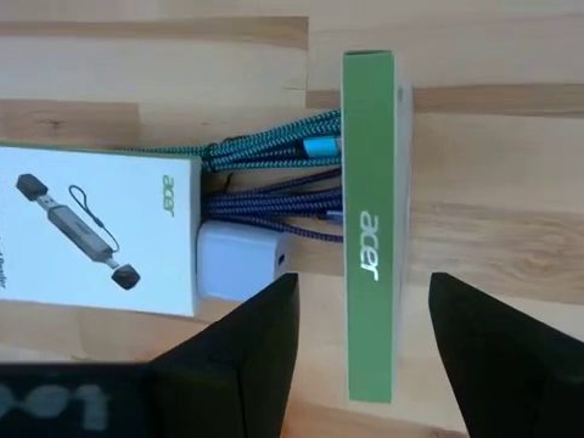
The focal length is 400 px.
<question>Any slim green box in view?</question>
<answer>Yep.</answer>
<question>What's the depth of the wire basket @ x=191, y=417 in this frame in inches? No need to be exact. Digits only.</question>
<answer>No wire basket in this image.</answer>
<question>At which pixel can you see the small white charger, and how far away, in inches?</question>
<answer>x=234, y=260, 8 inches</answer>
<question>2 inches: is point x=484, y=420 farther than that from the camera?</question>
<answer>Yep.</answer>
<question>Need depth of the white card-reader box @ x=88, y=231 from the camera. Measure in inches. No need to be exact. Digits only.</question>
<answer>8</answer>
